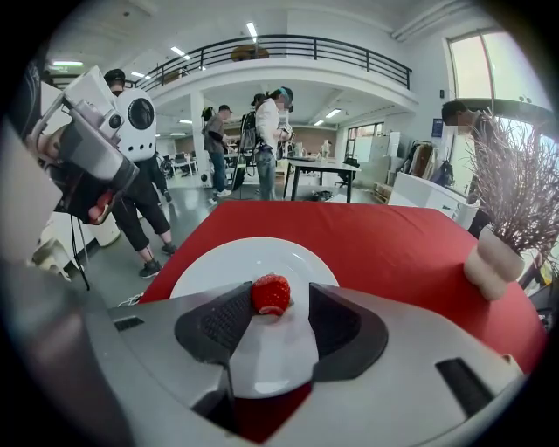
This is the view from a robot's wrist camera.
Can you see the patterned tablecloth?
No

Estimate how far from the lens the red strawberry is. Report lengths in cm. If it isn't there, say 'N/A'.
About 9.8 cm from the camera.

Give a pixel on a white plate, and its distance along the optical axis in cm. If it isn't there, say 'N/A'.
(218, 267), 13.2 cm

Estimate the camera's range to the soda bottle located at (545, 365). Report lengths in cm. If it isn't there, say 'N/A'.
N/A

